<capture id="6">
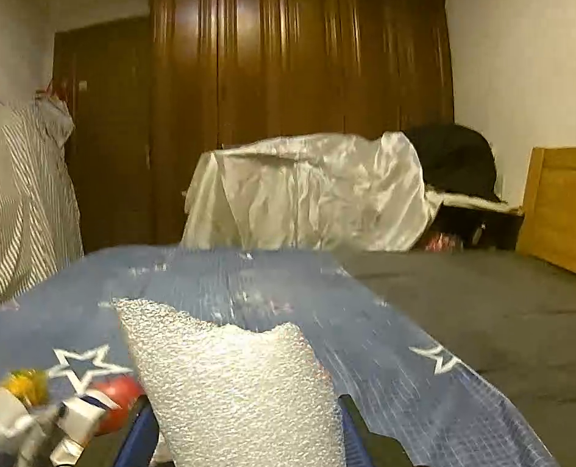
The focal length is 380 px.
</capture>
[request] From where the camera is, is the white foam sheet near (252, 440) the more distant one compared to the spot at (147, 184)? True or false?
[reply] False.
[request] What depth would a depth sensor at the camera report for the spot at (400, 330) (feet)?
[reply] About 2.2ft.
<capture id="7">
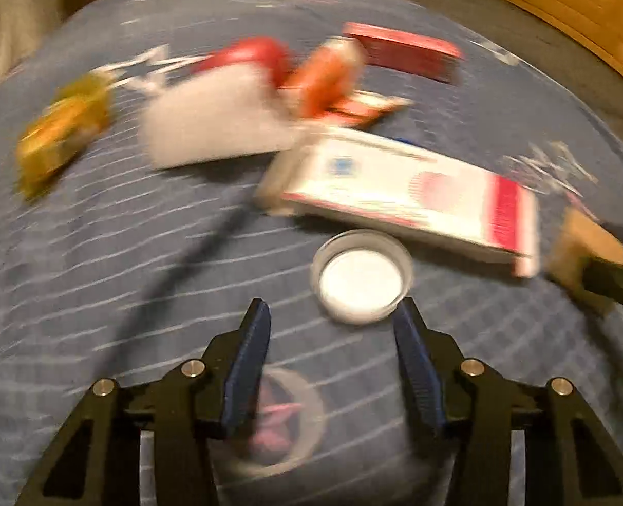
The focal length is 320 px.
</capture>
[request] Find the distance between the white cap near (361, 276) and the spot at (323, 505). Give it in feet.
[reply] About 0.3ft.
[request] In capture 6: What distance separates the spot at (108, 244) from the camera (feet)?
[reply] About 8.4ft.
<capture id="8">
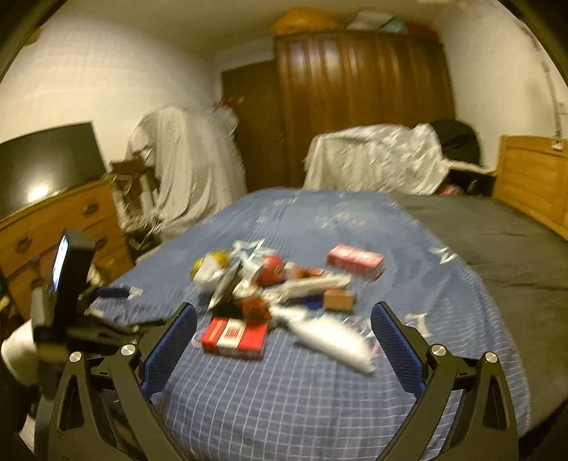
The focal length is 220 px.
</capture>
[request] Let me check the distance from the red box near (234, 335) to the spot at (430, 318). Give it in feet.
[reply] About 1.1ft.
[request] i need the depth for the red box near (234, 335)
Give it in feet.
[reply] About 0.9ft.
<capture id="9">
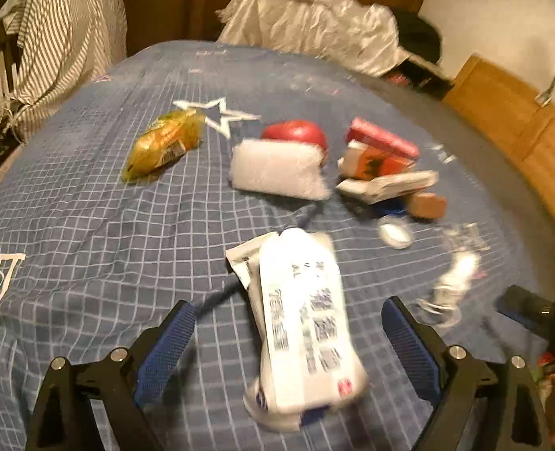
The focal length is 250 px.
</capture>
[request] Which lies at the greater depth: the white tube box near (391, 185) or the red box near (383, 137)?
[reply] The red box.
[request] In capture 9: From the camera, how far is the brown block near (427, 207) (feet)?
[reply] About 0.8ft.
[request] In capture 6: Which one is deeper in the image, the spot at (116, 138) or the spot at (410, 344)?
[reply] The spot at (116, 138).
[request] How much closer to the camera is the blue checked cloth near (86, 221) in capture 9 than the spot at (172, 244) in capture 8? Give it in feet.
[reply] 1.7ft.
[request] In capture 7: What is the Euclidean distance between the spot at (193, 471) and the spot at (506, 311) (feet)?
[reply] About 0.5ft.
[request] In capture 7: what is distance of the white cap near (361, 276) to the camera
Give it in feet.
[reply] About 0.4ft.
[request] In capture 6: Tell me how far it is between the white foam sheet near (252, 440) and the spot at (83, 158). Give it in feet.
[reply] About 9.4ft.
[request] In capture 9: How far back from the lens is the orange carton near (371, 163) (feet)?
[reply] About 0.8ft.
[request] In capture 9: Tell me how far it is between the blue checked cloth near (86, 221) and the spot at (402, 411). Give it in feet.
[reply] About 0.9ft.
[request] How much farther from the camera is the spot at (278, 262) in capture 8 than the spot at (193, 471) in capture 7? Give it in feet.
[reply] 1.3ft.
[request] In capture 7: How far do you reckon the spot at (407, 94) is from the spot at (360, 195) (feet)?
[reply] About 0.5ft.
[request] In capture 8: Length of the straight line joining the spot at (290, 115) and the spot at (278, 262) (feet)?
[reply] About 6.5ft.
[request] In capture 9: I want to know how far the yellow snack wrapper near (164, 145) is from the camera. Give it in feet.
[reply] About 0.7ft.
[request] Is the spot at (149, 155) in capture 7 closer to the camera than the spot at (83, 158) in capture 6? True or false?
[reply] True.
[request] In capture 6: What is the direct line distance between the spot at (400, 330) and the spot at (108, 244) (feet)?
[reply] About 8.0ft.
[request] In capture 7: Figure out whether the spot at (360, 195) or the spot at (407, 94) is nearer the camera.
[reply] The spot at (360, 195).
